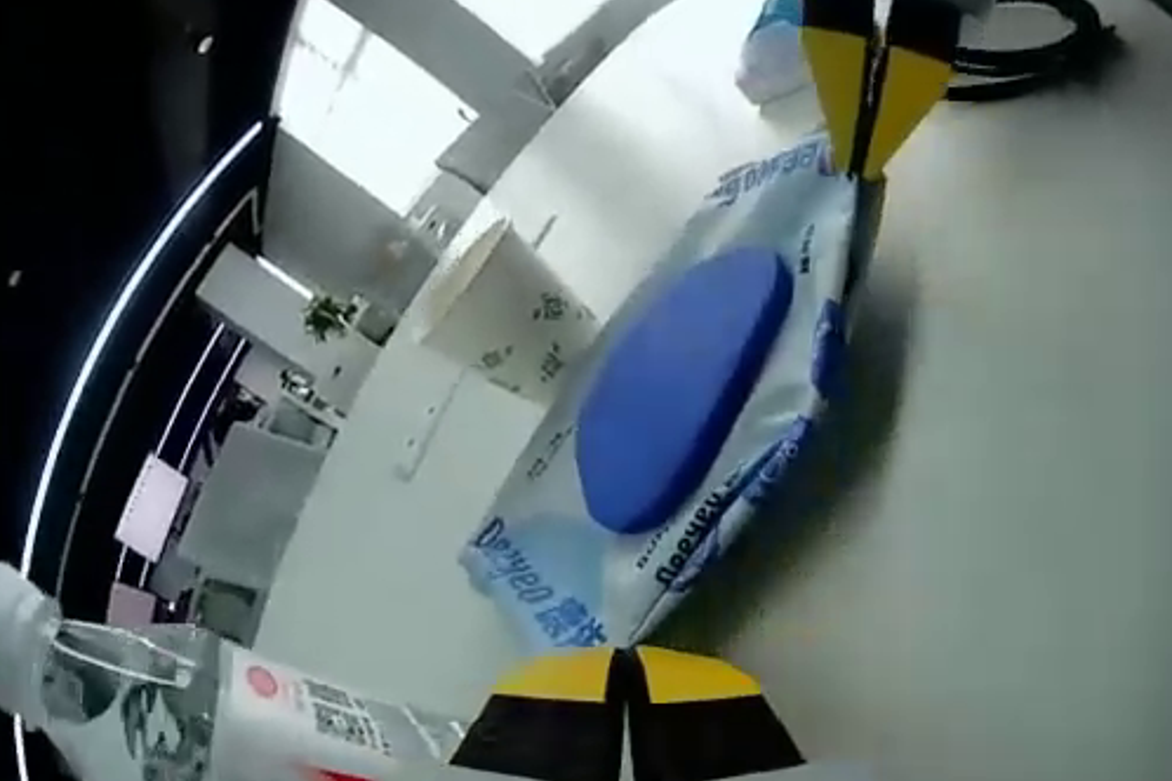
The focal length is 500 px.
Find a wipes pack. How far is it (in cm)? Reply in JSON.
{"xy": [690, 405], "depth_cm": 14.8}
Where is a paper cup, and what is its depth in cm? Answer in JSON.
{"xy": [493, 311], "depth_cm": 19.7}
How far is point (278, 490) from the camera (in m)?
1.09
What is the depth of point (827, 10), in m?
0.10
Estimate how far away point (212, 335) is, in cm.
415.3
